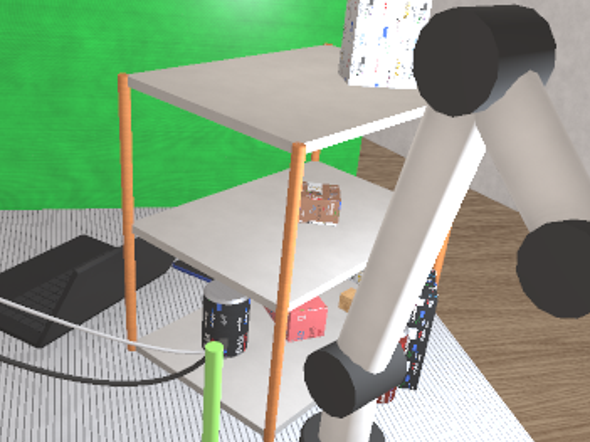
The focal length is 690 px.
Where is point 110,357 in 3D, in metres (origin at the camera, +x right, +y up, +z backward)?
(-0.290, -0.217, -1.101)

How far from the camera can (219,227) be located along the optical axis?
1.043 meters

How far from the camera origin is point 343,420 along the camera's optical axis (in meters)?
0.878

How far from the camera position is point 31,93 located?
144.9 cm

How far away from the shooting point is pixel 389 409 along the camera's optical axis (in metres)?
1.044

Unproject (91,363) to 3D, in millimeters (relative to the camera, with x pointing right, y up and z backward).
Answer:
(-313, -224, -1082)

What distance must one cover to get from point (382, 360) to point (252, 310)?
0.444 meters

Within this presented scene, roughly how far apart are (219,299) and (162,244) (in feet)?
0.425

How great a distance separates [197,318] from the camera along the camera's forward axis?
1.196 metres

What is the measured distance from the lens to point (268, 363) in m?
1.099

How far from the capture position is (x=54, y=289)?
123.5 cm

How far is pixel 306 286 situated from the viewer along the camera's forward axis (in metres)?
0.915

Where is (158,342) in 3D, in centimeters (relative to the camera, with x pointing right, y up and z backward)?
(-21.9, -19.8, -112.6)

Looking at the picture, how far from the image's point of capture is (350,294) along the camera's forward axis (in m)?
1.250
